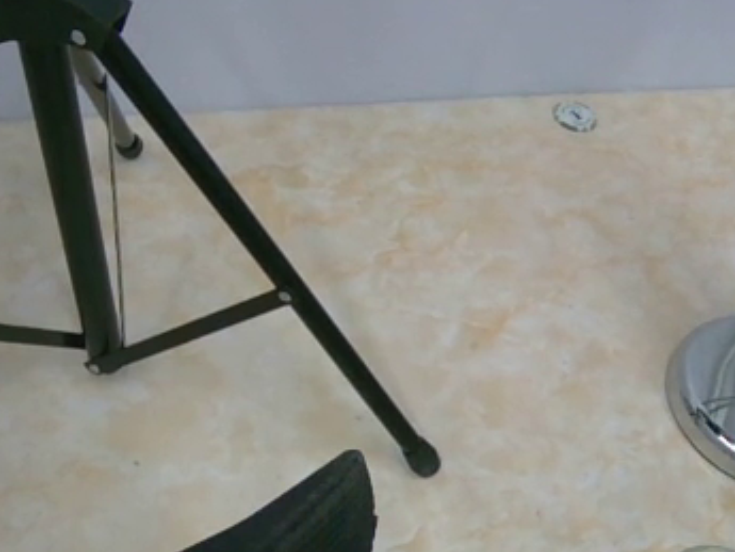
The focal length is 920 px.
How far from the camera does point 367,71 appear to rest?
79.2cm

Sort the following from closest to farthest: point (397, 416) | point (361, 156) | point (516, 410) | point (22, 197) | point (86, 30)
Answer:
point (86, 30) < point (397, 416) < point (516, 410) < point (22, 197) < point (361, 156)

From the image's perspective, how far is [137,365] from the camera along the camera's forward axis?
23.96 inches

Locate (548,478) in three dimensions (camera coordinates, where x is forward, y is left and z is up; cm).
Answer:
(57.5, -11.5, -12.9)

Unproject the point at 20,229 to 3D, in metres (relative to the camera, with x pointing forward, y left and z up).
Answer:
(0.677, 0.221, 0.029)

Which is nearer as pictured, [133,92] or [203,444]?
[133,92]

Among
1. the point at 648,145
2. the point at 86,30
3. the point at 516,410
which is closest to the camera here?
the point at 86,30

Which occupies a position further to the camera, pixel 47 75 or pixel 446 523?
pixel 446 523

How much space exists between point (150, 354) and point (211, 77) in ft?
0.933

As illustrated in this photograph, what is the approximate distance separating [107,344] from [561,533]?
28.7cm

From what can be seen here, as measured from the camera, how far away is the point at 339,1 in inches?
29.06

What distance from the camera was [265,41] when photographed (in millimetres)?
748

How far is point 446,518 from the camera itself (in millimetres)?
551

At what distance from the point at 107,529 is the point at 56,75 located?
0.245 metres

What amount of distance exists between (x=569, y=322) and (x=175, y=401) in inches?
10.76

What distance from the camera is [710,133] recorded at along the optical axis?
2.775ft

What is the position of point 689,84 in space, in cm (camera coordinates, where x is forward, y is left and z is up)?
(88.9, -31.9, 19.4)

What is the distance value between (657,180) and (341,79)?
0.280m

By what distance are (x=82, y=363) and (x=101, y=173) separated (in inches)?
6.62

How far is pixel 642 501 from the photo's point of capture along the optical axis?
567mm

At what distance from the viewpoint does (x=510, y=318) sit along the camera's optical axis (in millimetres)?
664

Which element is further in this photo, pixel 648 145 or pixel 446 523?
pixel 648 145

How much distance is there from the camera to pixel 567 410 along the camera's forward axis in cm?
61.2
